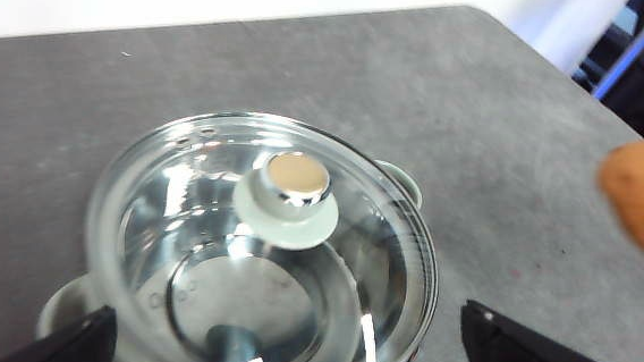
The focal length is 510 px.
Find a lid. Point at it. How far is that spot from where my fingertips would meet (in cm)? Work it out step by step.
Where the fingertips would meet: at (289, 320), depth ≈ 13.3 cm
Lid: at (262, 260), depth ≈ 49.2 cm
Forward = object depth - fingertip depth = 49.2 - 13.3 = 35.9 cm
Right of the fingertips ≈ -2.6 cm
Down from the fingertips ≈ 1.5 cm
Straight-line distance = √(forward² + right² + down²) = √(35.9² + (-2.6)² + 1.5²) = 36.0 cm
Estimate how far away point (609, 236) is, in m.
0.66
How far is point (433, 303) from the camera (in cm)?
34.6
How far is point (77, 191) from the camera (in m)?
0.51
